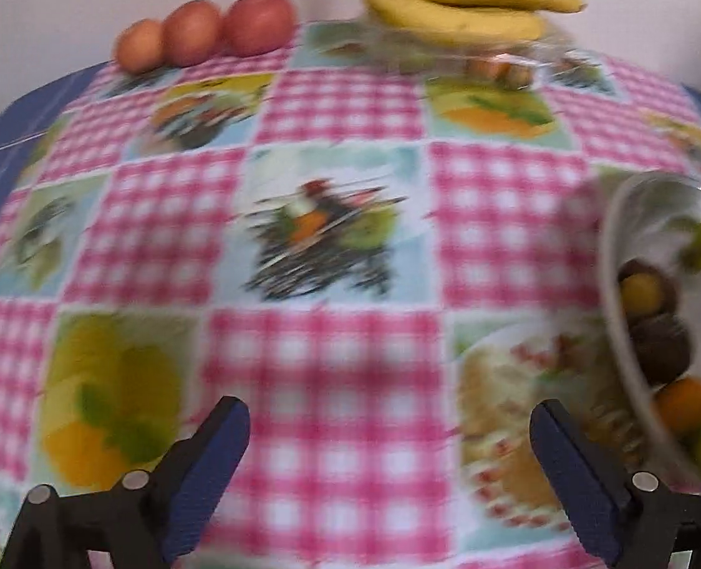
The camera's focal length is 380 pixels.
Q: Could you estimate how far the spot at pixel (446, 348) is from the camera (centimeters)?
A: Along the camera's viewing axis, the spot at pixel (446, 348) is 18 centimeters out.
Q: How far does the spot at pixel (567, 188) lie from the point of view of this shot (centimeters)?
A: Relative to the camera, the spot at pixel (567, 188) sits at a depth of 22 centimeters.
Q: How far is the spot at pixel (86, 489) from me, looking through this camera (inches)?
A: Looking through the camera, the spot at pixel (86, 489) is about 6 inches away.
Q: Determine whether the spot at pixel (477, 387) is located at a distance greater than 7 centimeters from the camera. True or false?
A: True.
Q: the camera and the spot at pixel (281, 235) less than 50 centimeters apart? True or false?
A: True.
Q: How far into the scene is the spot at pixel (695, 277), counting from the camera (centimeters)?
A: The range from the camera to the spot at pixel (695, 277) is 19 centimeters.
